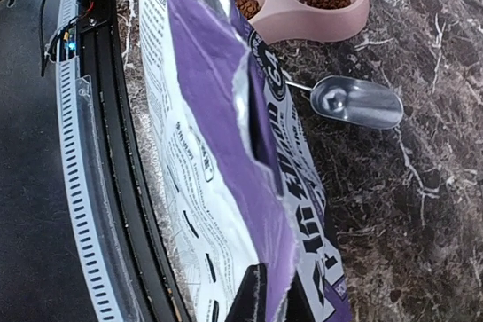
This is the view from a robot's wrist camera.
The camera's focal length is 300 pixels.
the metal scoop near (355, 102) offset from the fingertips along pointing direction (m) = 0.26
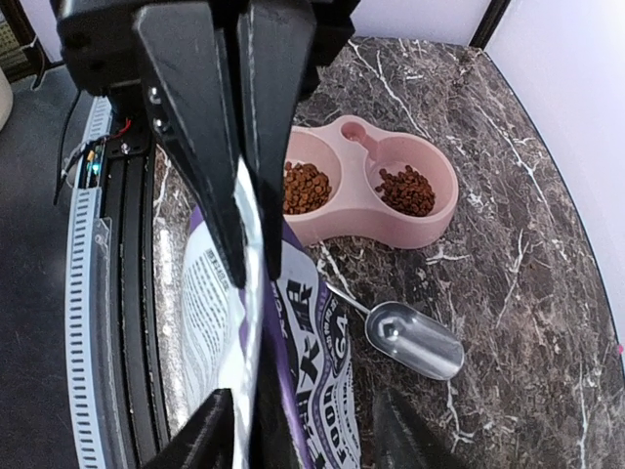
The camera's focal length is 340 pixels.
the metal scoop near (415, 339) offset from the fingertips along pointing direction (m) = 0.18
